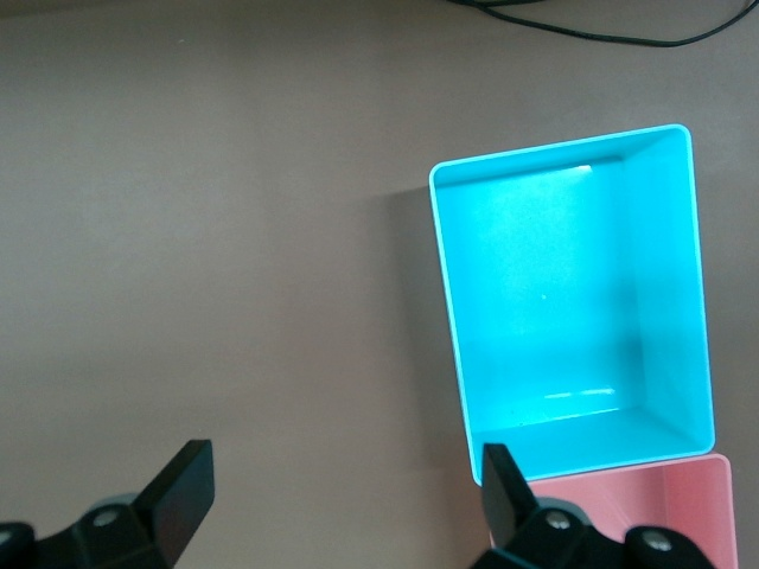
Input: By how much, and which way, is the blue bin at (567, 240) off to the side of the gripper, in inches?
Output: right by 8.9
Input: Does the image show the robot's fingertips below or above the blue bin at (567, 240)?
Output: below
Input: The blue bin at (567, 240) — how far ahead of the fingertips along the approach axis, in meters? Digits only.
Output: 0.370
